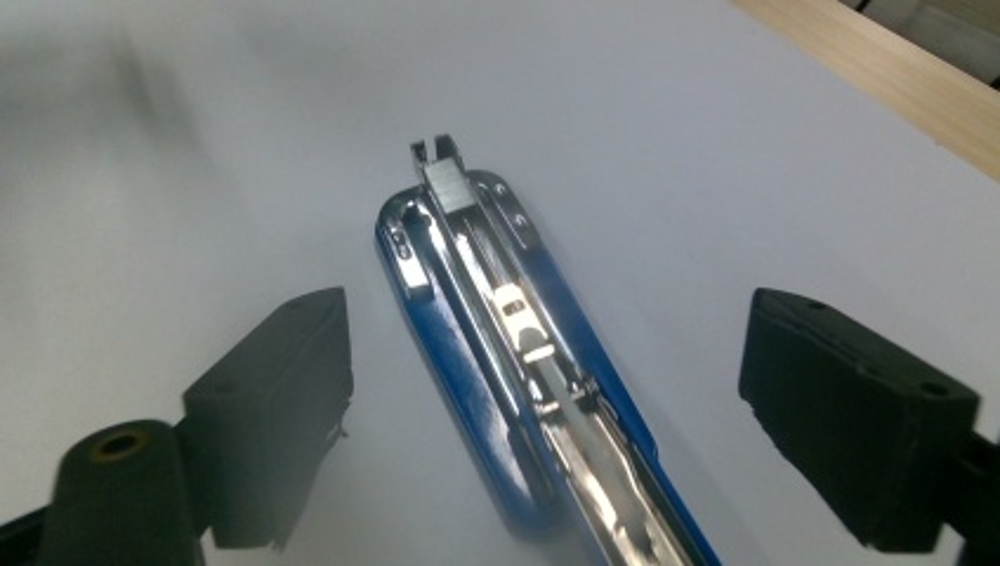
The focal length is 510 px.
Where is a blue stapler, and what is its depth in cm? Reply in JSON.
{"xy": [557, 432], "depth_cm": 13.2}
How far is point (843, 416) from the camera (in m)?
0.073
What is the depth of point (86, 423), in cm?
16.7
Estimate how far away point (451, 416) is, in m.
0.167
